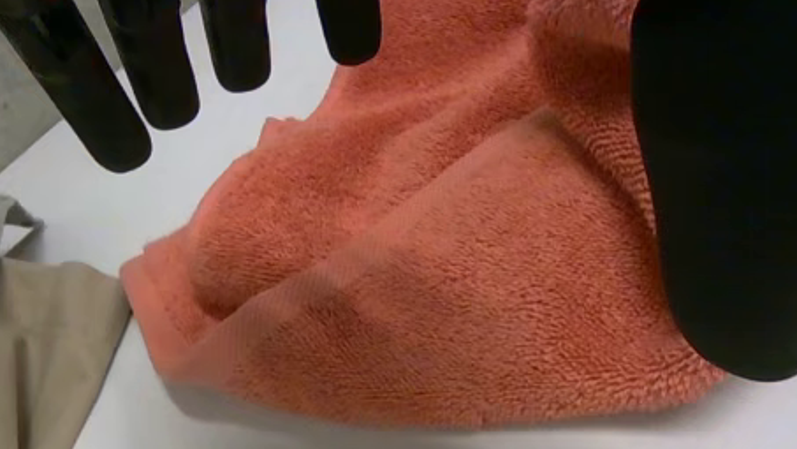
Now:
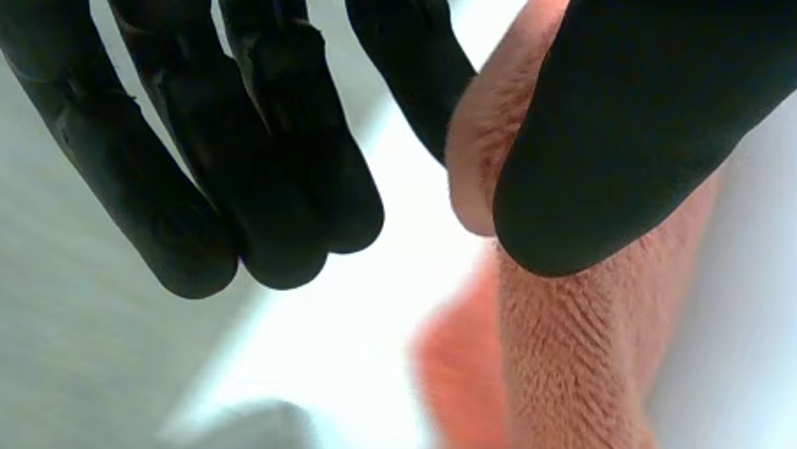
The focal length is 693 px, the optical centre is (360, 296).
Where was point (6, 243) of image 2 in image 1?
out of view
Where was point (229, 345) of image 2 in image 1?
[10, 179]
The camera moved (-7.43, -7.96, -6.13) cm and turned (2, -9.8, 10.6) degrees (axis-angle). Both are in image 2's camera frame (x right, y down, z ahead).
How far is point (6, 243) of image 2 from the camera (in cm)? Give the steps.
Match in image 1: out of view, so can't triangulate
Estimated depth: about 59.5 cm
